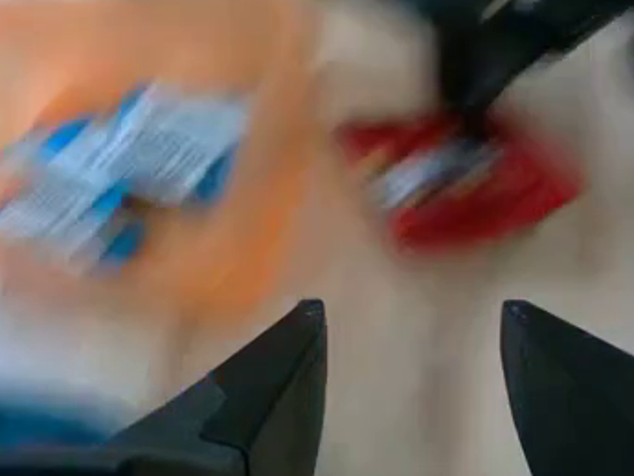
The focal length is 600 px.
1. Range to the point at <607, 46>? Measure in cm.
25.0 cm
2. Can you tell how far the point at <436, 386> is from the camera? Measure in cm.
21.6 cm
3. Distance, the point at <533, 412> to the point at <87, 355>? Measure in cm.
22.3 cm
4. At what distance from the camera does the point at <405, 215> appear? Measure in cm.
24.0 cm
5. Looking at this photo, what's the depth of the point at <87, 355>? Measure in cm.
26.7 cm
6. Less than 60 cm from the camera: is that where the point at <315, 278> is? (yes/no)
yes
